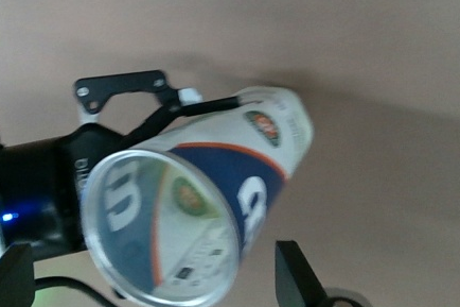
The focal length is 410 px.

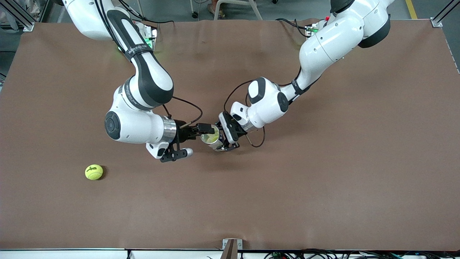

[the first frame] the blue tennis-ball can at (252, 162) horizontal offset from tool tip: right by 2.0 inches
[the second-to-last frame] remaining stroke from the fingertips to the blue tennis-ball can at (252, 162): 2.5 inches
